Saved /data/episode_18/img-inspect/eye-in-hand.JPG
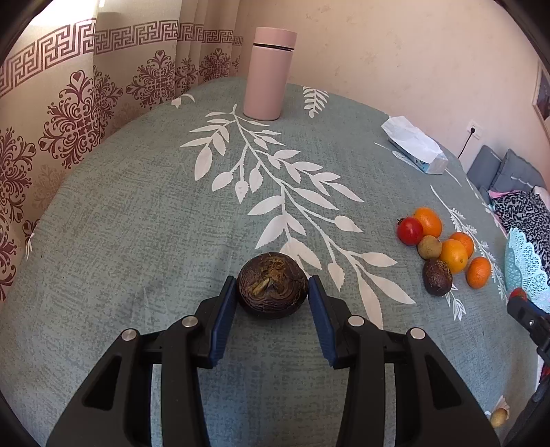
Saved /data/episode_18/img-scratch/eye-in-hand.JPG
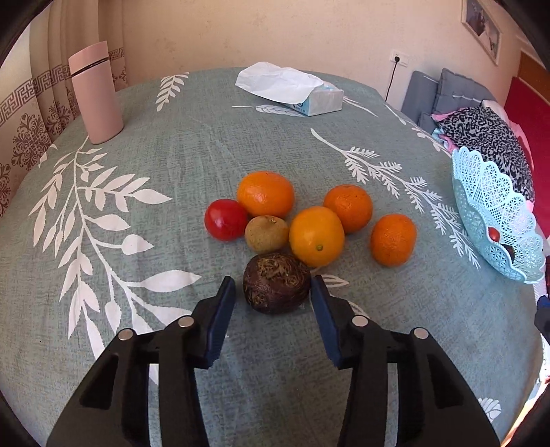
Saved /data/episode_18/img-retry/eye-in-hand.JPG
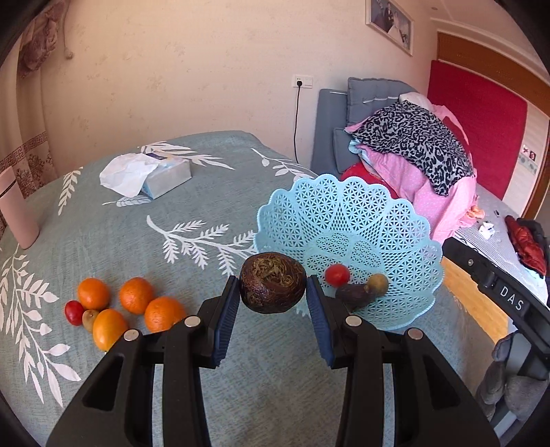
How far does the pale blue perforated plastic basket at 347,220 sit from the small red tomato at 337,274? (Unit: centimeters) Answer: About 11 cm apart.
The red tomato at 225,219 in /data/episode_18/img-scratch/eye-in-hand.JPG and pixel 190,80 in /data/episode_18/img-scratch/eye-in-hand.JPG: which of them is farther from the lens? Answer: Pixel 190,80 in /data/episode_18/img-scratch/eye-in-hand.JPG is more distant.
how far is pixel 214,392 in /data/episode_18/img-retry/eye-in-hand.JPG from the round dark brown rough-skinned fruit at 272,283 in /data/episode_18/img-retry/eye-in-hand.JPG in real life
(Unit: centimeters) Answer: roughly 12 cm
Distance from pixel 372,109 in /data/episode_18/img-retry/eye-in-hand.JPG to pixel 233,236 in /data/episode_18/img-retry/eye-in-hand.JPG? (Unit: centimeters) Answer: Roughly 158 cm.
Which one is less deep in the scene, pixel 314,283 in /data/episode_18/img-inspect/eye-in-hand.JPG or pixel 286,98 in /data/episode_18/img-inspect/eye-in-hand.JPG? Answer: Pixel 314,283 in /data/episode_18/img-inspect/eye-in-hand.JPG.
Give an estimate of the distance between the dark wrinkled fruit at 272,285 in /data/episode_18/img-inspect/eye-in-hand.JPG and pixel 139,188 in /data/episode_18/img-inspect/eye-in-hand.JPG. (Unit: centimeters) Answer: approx 14 cm
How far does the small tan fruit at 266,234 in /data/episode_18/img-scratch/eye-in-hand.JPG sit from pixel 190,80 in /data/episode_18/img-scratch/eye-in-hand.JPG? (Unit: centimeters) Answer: About 40 cm, straight-line.
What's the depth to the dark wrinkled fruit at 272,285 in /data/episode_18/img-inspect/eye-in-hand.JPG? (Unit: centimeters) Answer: Estimated at 11 cm.
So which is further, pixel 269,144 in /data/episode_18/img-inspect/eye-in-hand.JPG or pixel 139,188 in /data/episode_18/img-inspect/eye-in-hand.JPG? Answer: Pixel 269,144 in /data/episode_18/img-inspect/eye-in-hand.JPG is deeper.
